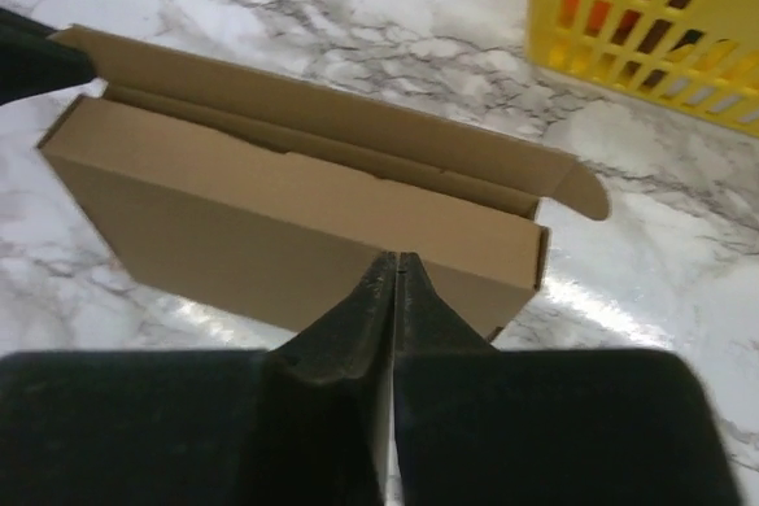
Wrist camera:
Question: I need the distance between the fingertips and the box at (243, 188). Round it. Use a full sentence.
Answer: The separation between the fingertips and the box at (243, 188) measures 8 centimeters.

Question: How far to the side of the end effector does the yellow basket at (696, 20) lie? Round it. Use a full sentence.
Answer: To be in line with the yellow basket, the fingertips should slide 13 centimeters to the right.

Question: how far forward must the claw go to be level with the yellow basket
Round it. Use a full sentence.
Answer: The axial distance from the jaws to the yellow basket is 12 centimeters.

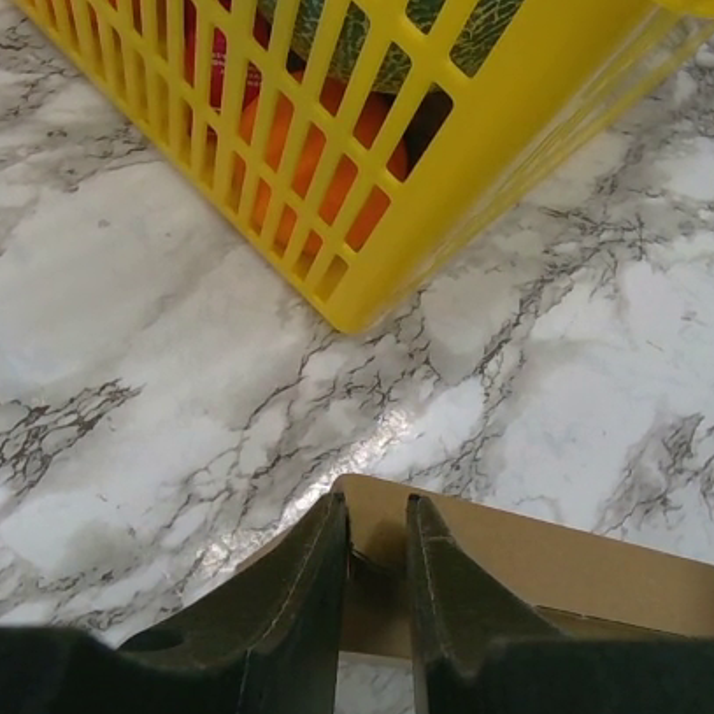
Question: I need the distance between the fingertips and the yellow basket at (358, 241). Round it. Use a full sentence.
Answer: The separation between the fingertips and the yellow basket measures 14 centimeters.

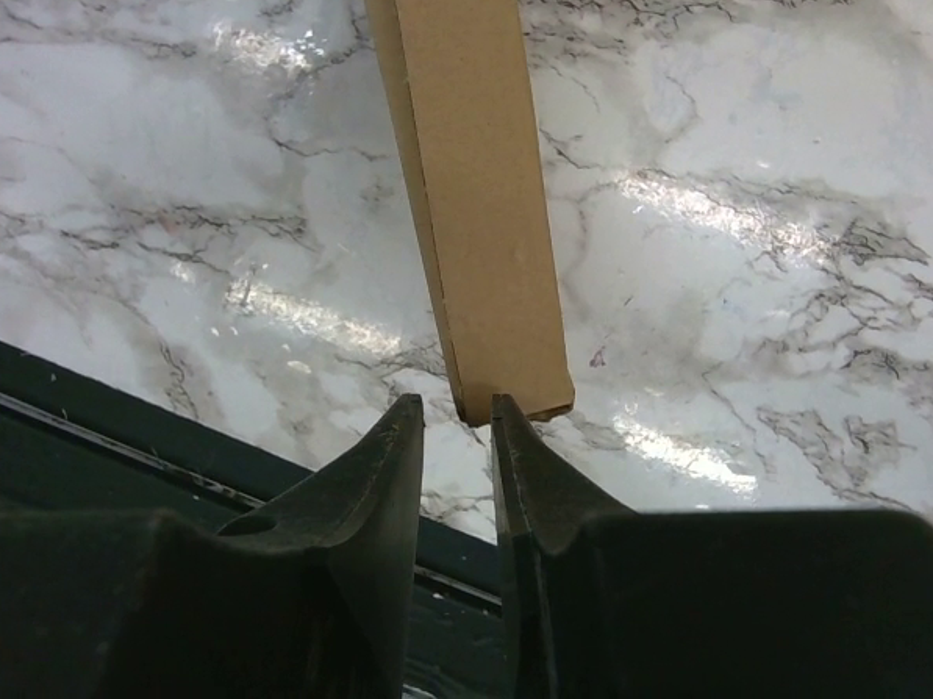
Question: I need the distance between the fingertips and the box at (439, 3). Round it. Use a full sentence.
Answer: The separation between the fingertips and the box measures 9 centimeters.

